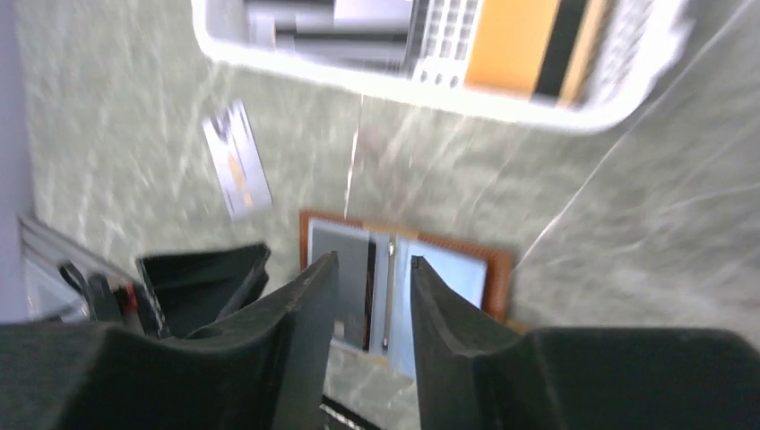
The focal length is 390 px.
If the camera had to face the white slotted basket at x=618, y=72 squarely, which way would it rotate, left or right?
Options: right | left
right
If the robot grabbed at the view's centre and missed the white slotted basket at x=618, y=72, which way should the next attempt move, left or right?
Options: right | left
right
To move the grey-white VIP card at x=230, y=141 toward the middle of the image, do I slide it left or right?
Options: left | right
right
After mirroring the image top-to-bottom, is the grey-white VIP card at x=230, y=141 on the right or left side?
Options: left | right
left
